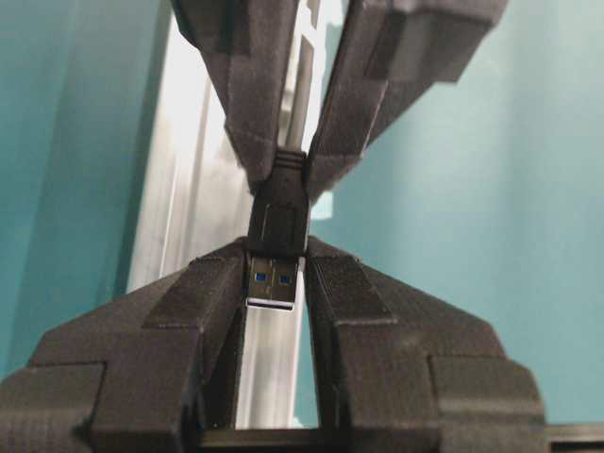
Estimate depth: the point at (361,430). I'd estimate 68 mm.
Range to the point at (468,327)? 86 mm, roughly.
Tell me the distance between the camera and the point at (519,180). Close to 256 mm.
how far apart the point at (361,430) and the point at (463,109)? Just about 219 mm.
